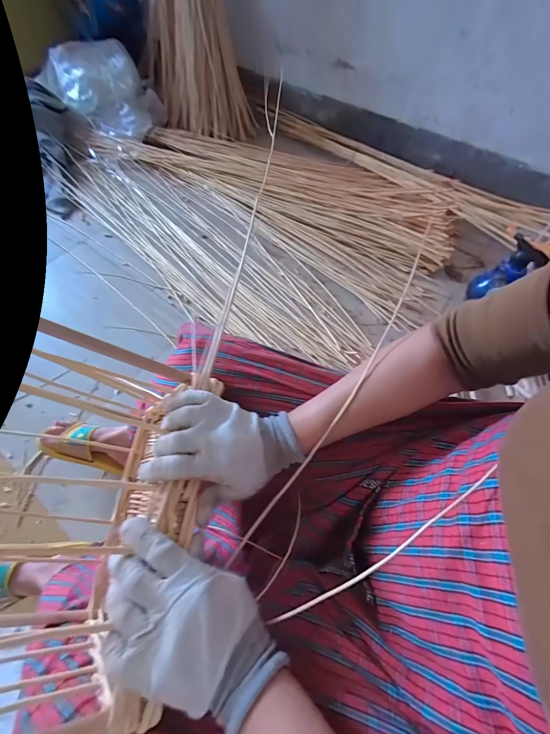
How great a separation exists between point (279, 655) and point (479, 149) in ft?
5.108

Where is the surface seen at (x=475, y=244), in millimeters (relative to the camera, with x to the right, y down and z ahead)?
(718, -438, 1116)

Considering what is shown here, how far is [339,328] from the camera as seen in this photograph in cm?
95.1

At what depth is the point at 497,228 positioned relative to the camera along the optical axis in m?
1.085

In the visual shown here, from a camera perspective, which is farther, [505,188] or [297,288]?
[505,188]

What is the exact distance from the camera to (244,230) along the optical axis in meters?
1.143

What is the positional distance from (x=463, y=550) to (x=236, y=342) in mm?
332

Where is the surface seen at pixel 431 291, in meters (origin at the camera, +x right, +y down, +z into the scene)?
(0.526, -0.252, 1.048)

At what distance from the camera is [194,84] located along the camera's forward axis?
1.210 metres

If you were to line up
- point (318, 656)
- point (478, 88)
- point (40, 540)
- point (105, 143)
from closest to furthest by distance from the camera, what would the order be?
point (318, 656) < point (40, 540) < point (478, 88) < point (105, 143)

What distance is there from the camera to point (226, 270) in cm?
104.8

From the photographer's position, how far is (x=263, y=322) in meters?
0.965

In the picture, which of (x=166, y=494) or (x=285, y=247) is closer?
(x=166, y=494)

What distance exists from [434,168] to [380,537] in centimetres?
144.0

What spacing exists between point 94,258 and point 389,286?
1.003 meters

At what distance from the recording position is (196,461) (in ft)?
1.010

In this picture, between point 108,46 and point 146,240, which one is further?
point 108,46

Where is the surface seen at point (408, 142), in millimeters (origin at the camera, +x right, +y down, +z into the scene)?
(523, -878, 1222)

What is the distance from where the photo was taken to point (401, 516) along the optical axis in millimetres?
329

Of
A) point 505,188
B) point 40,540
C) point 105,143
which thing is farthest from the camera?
point 105,143

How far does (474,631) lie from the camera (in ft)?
0.788

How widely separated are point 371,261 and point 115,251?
888mm

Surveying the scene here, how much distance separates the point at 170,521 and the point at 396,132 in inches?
60.12
